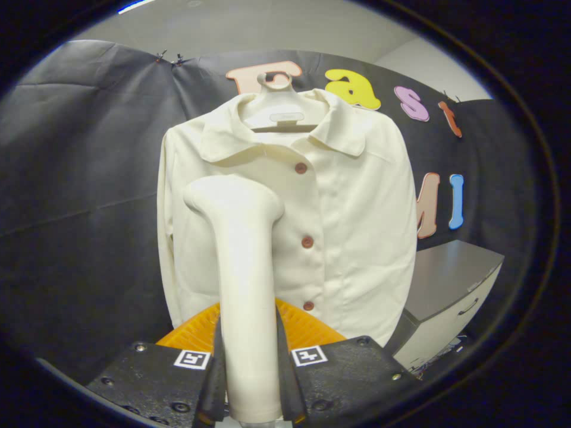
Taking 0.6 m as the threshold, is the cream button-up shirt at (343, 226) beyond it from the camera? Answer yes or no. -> No.
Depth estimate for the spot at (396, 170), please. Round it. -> It's about 24 cm away.
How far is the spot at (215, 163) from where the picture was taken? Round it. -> The camera is 23 cm from the spot at (215, 163).
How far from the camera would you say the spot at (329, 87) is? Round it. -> It's 57 cm away.
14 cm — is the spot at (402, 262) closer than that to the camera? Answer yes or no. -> No.
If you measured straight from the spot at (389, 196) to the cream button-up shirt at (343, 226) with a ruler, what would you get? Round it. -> Around 8 cm.
